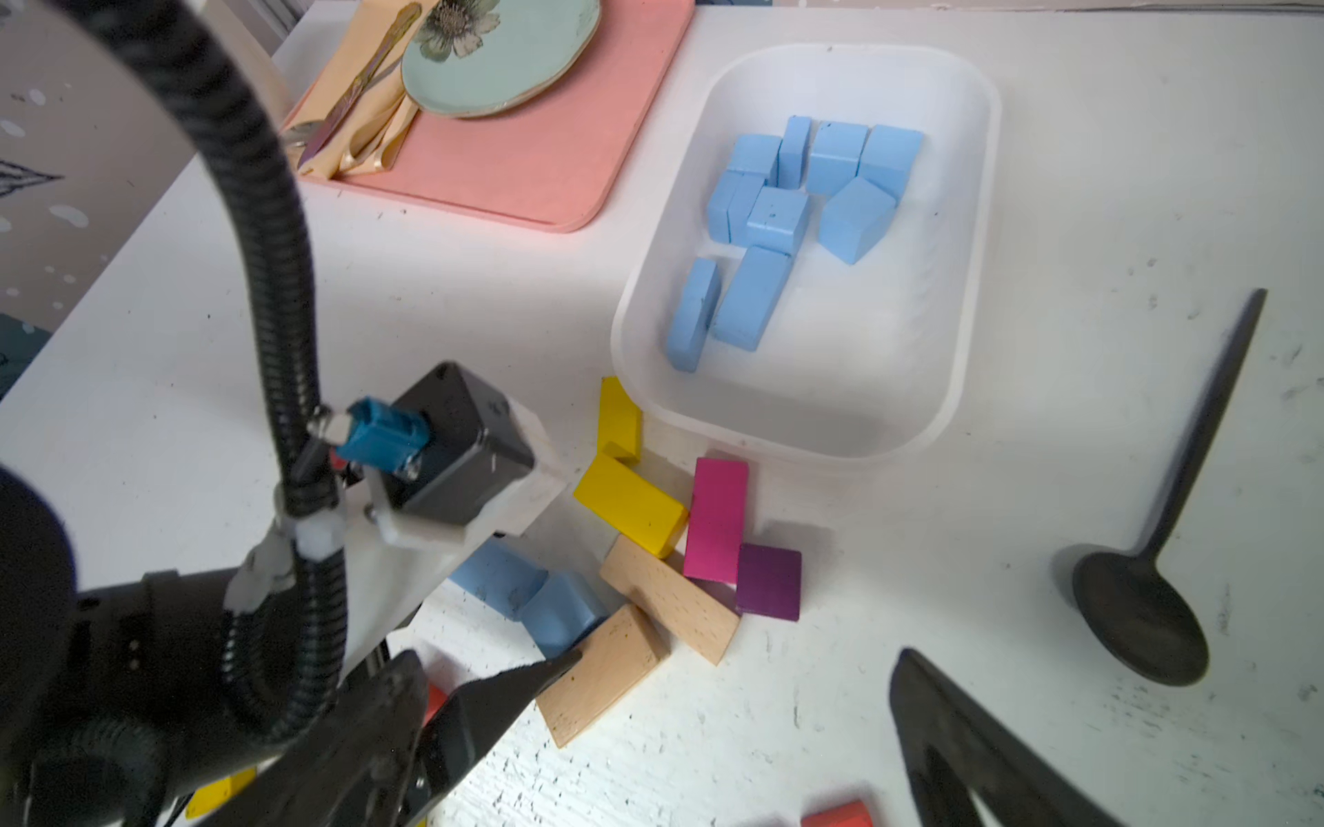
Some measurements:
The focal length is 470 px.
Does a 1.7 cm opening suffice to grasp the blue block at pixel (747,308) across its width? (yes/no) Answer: no
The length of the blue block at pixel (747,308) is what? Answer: 6.4 cm or so.
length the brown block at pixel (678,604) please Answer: It's about 7.4 cm long.
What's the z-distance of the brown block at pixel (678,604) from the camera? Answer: It's about 23.7 cm away.
